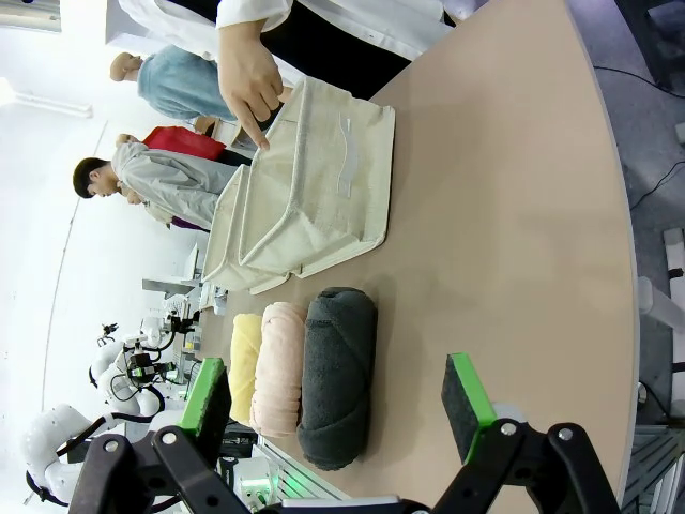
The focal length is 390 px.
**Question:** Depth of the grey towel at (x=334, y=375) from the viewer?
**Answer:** 40.8 cm

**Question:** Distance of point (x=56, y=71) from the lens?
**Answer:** 293.2 cm

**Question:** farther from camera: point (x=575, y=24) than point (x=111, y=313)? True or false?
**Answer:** false

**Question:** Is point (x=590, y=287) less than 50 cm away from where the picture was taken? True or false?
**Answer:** true

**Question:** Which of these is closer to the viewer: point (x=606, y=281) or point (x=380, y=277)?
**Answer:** point (x=606, y=281)

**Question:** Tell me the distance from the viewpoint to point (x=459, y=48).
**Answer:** 42.7 cm

